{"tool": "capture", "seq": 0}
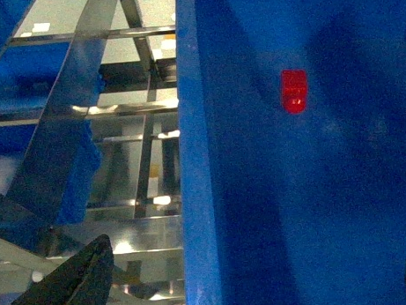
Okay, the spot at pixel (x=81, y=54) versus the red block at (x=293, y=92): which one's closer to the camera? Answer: The red block at (x=293, y=92).
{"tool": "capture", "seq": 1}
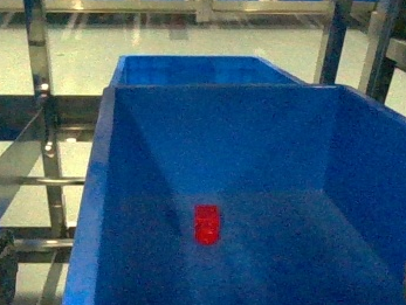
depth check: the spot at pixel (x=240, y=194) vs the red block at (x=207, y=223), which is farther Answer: The spot at pixel (x=240, y=194).
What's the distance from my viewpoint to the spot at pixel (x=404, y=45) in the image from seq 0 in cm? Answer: 53.2 centimeters.
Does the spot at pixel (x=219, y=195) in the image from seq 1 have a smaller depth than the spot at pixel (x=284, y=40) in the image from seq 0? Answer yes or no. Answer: No.
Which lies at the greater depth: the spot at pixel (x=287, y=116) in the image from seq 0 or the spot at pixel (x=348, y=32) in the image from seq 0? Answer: The spot at pixel (x=348, y=32) in the image from seq 0.
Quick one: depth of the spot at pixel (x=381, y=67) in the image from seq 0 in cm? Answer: 50.5 centimeters.
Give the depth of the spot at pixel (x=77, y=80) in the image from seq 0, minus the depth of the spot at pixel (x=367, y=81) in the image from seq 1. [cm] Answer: -54.3 centimeters.
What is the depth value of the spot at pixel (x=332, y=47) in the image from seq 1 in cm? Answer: 108.3 centimeters.
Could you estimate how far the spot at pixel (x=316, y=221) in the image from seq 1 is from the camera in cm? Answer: 66.7 centimeters.
